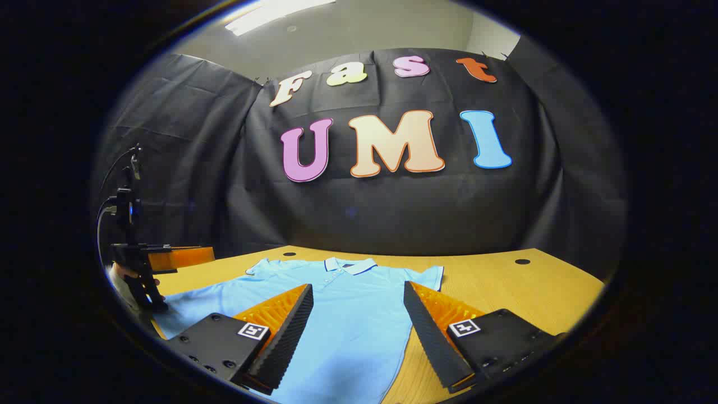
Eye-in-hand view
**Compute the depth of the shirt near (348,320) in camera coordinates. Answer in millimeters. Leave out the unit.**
239

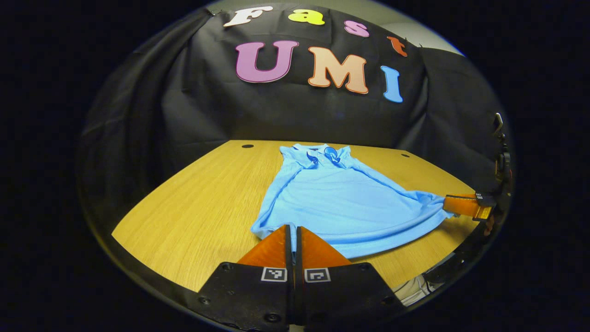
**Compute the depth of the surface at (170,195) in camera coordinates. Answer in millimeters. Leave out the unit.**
228

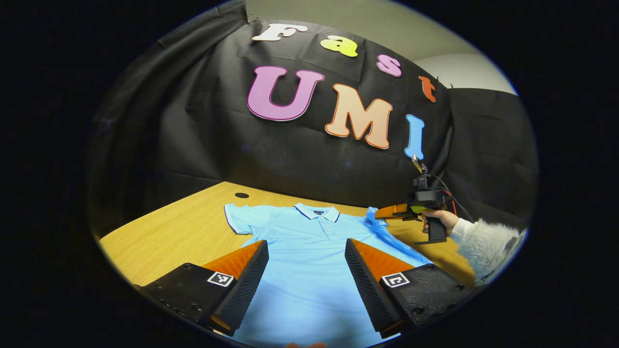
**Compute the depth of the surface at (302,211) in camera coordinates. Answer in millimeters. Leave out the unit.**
481

